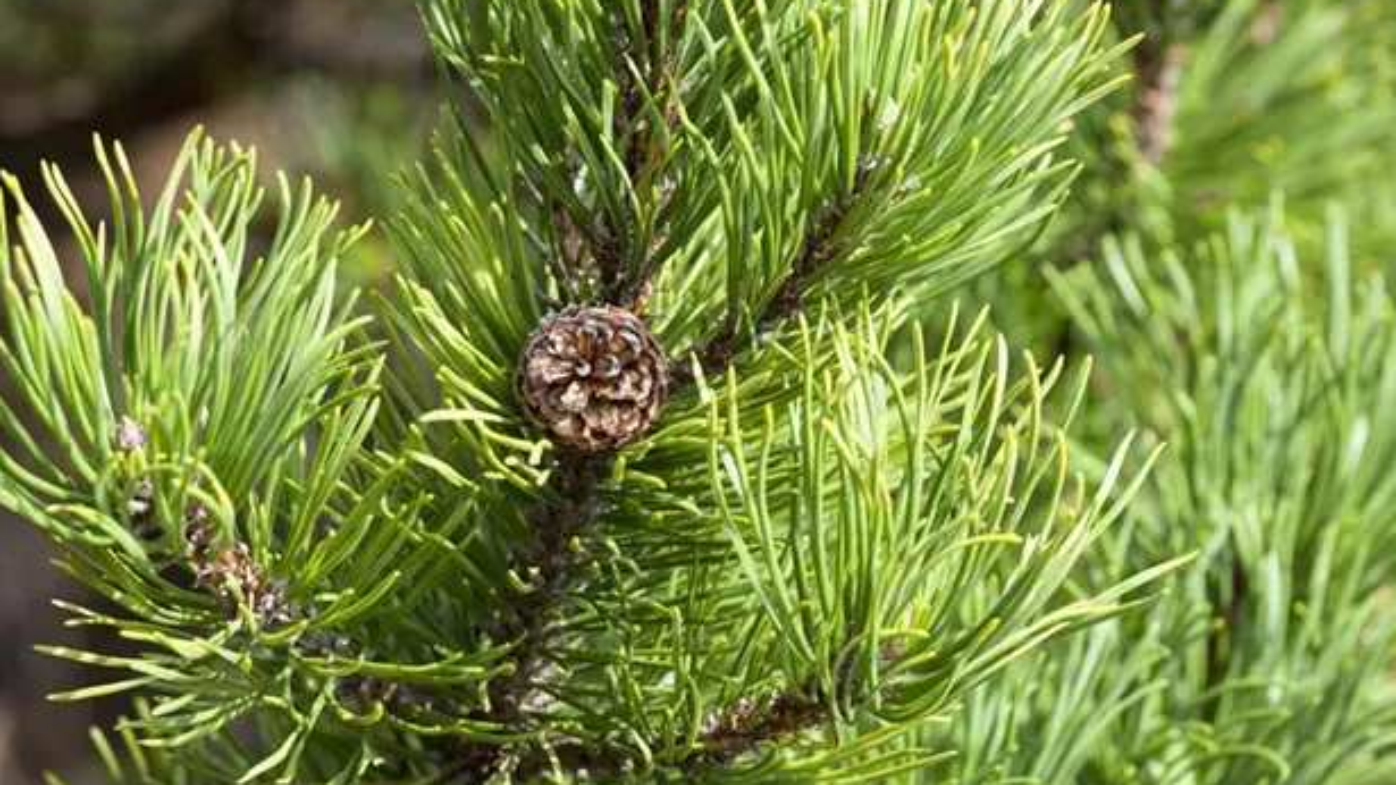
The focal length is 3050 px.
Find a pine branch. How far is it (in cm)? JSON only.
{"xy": [268, 600], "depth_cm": 51.1}
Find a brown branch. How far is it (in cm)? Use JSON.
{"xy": [704, 747], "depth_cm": 52.5}
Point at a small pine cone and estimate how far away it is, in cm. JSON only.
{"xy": [593, 377], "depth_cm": 50.2}
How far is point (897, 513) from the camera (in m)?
0.499
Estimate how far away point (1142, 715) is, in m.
0.597
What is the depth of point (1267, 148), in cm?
67.6
